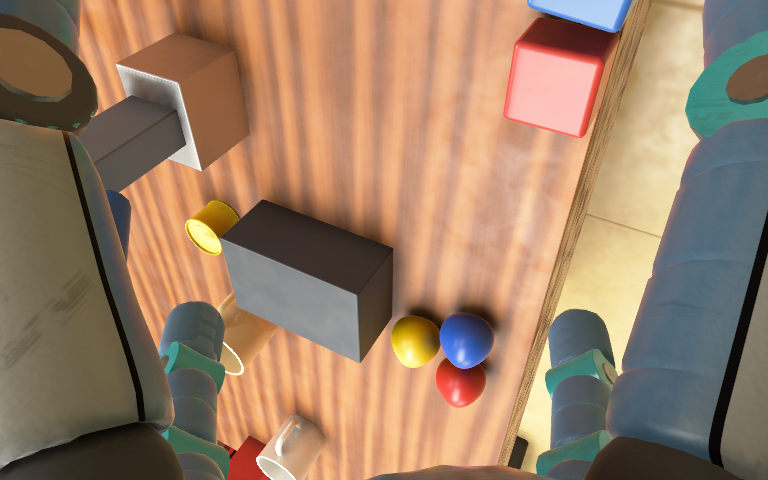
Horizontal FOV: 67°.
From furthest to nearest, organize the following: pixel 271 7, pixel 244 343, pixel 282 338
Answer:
1. pixel 282 338
2. pixel 244 343
3. pixel 271 7

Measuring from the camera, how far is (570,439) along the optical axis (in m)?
0.122

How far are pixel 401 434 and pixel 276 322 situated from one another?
0.322 m

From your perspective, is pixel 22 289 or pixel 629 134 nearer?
pixel 22 289

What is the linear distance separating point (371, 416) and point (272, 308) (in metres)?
0.318

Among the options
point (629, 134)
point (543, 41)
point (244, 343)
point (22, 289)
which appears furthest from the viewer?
point (629, 134)

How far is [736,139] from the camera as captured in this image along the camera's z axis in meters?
0.056

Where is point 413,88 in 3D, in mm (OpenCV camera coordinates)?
(25, -131, 502)

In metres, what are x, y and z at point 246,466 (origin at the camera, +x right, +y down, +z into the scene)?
(-0.282, 0.464, 1.194)

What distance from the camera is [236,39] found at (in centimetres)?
56.8

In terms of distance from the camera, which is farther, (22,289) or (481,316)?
(481,316)

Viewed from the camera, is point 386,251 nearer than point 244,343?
Yes

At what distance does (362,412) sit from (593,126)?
630mm

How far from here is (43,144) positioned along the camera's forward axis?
2.15 inches

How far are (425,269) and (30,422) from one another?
601mm

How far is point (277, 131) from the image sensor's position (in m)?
0.620

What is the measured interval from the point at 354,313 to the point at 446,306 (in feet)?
0.368

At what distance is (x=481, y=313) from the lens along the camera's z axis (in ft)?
2.096

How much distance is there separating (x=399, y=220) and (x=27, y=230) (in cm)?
56.5

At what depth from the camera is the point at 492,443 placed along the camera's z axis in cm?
79.2

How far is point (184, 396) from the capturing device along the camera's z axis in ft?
0.424

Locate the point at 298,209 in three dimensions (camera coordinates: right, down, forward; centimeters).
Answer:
(-10.0, -3.6, 68.4)

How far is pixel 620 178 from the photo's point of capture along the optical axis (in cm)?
140.5
